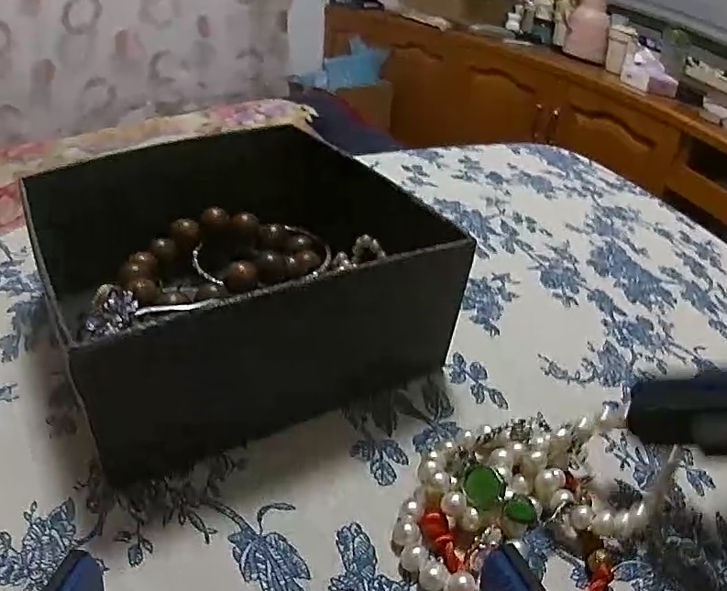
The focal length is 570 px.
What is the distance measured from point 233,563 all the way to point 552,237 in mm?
265

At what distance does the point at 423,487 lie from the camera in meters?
0.16

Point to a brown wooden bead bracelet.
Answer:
(222, 250)

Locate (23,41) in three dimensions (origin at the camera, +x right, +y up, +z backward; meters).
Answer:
(-1.090, 0.931, -1.528)

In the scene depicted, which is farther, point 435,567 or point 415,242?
point 415,242

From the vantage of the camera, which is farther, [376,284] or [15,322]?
[15,322]

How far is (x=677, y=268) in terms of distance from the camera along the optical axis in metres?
0.33

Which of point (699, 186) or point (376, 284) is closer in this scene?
point (376, 284)

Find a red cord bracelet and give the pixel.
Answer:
(442, 534)

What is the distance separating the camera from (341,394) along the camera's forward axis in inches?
7.21

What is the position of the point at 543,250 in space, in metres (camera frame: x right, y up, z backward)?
(0.102, 0.028, -0.310)

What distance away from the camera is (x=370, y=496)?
0.16m

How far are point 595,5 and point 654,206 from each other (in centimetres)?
141.5

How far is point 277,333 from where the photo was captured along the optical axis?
150 mm

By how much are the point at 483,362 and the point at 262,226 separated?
115 millimetres

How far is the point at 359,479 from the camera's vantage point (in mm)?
165

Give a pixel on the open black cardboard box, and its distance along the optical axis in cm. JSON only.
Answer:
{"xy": [258, 351], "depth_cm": 15.0}

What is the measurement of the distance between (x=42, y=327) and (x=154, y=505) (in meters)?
0.11

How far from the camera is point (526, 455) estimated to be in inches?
6.42

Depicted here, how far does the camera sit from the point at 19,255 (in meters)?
0.25
